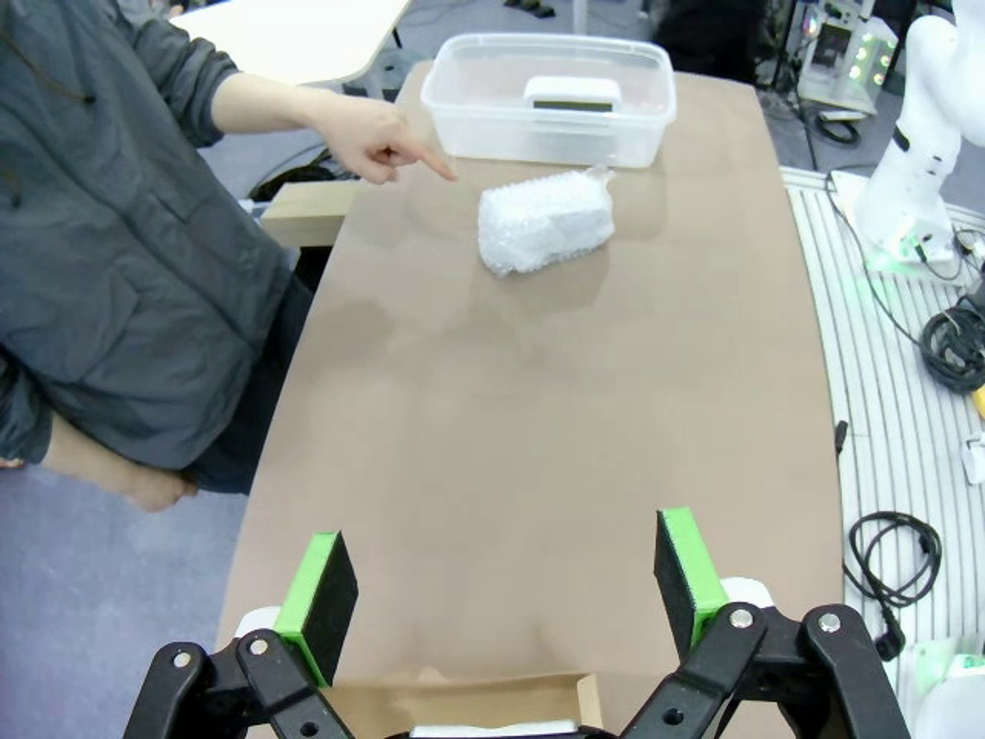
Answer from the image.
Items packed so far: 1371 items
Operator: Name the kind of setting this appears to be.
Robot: A robotics lab or workshop
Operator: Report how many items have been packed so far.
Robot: 1371 items
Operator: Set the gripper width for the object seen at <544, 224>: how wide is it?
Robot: 9.6 cm
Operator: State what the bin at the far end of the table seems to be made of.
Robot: It seems to be made of clear plastic.
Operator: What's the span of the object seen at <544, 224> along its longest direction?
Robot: 15.2 cm
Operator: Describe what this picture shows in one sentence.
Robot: A gripper with green-edged fingers faces a table holding a bubble-wrapped package and a clear bin with a white object in it, while a person in a dark jacket points from the left.
